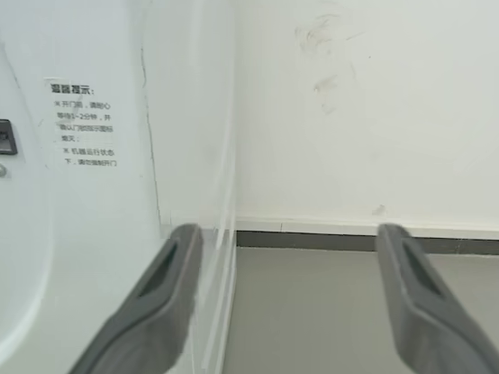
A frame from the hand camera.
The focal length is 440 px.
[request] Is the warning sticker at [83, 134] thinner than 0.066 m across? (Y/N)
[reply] Y.
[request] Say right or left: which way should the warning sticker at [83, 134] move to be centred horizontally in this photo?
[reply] Right.
